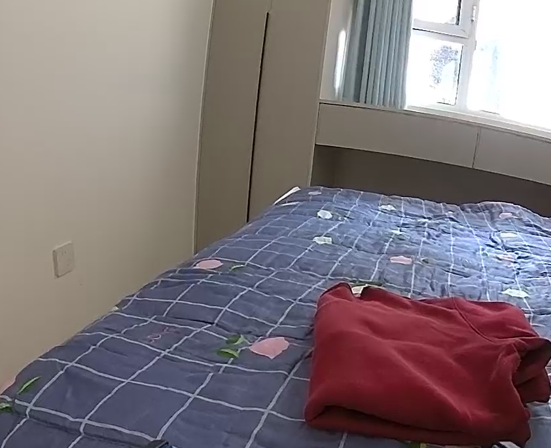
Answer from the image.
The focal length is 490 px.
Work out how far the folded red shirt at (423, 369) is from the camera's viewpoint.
0.40 metres
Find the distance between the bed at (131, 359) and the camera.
0.46 metres
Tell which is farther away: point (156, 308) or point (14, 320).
Point (14, 320)
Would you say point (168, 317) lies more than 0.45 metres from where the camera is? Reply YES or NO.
YES
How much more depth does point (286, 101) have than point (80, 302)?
0.59 metres
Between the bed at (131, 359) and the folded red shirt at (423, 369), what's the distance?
0.28 metres
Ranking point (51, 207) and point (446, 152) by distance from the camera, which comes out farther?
Point (446, 152)
